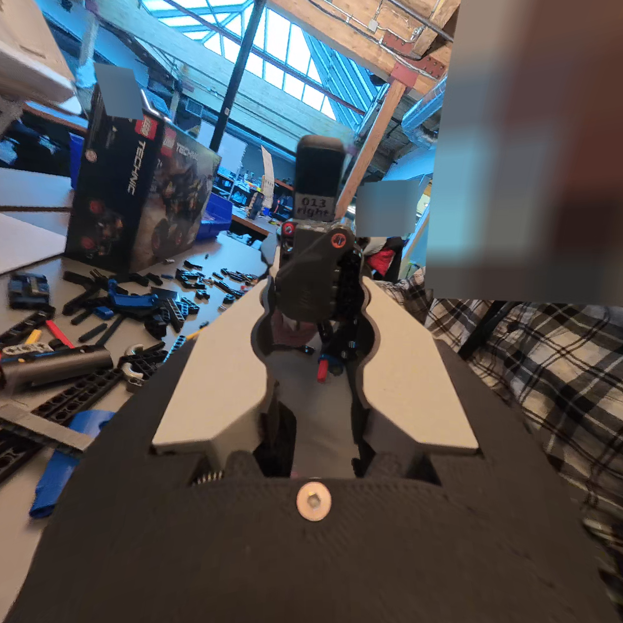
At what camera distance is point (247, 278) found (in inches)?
21.66

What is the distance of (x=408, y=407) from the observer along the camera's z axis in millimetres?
70

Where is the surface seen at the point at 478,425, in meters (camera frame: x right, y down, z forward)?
(0.039, 0.027, 0.065)

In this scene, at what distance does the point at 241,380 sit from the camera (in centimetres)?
7.8

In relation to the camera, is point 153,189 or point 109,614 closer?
point 109,614

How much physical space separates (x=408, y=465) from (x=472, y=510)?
0.056 feet

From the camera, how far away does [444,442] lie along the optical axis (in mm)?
62

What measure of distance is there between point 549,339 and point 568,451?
0.340 feet

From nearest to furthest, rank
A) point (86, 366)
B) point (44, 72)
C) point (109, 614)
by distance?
point (109, 614), point (86, 366), point (44, 72)

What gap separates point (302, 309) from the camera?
133 mm

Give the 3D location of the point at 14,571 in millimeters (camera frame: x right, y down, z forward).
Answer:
(-116, 102, 112)

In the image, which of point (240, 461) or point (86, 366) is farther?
point (86, 366)

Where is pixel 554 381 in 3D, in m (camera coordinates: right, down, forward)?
(0.229, 0.066, 0.259)

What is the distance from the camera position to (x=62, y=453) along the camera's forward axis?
0.477 feet

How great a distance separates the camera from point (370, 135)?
3.811m

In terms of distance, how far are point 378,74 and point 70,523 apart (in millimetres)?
4967

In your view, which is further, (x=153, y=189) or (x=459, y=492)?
(x=153, y=189)

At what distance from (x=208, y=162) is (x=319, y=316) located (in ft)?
1.535

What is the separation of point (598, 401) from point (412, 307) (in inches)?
10.77

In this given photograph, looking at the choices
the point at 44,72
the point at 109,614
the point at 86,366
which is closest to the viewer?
the point at 109,614

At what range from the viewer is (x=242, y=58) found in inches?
54.87

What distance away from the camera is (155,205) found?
0.355 m

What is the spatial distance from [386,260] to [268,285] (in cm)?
217.0
